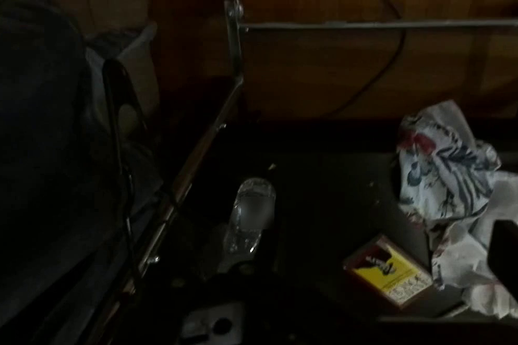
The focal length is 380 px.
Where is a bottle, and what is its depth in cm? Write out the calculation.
Location: (252, 214)
Opposite edges: (240, 256), (261, 178)
Size in pixels = √((261 - 240)² + (256 - 178)²) = 81 px
True size ≈ 13.8 cm
Depth = focal length × true size / size in pixels = 380 × 13.8 / 81 = 64.7 cm
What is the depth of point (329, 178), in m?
0.657
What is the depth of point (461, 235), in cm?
64.9
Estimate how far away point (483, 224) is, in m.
0.642
